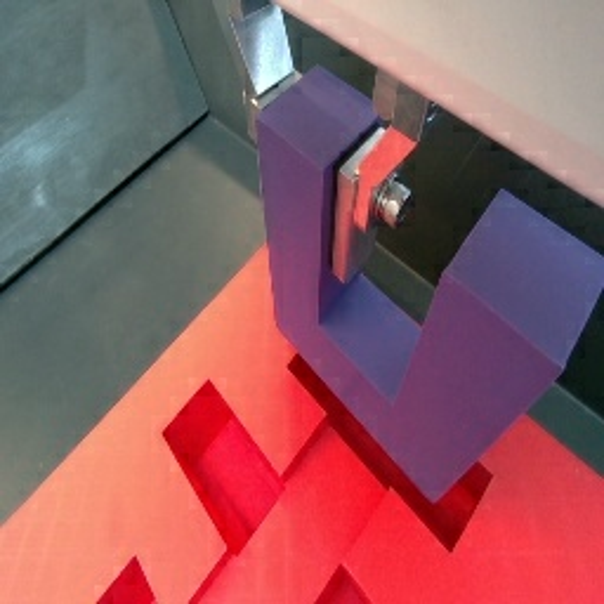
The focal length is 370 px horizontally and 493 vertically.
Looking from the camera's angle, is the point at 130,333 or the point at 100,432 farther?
the point at 130,333

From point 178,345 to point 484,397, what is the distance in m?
0.173

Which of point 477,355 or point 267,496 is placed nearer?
point 477,355

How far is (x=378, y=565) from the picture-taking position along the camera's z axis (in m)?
0.158

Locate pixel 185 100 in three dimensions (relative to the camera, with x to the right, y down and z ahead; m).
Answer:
(-0.125, -0.172, 0.417)

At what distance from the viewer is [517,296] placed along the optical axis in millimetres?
92

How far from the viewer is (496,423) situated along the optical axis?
0.111 meters

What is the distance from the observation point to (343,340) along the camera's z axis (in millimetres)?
167

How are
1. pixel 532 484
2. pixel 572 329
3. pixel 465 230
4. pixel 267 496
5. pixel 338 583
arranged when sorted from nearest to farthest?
pixel 572 329 → pixel 532 484 → pixel 338 583 → pixel 267 496 → pixel 465 230

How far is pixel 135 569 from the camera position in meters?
0.180

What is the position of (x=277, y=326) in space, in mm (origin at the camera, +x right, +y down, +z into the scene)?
(-11, 11, 221)

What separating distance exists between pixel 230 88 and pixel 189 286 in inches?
6.66

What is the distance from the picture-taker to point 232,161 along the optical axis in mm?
382

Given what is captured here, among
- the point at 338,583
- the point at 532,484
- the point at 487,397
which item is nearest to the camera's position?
the point at 487,397

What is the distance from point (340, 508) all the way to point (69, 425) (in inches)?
8.40

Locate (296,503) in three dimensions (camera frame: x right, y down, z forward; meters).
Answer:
(0.000, 0.076, 0.183)

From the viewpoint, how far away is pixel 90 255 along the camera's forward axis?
351 mm

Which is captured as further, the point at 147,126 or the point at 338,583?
the point at 147,126

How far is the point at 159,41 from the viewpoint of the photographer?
409 millimetres

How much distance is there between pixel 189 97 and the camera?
41.9 cm

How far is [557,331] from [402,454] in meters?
0.094

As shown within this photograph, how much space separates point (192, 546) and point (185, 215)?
244mm

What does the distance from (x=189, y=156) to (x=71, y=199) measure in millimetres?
122
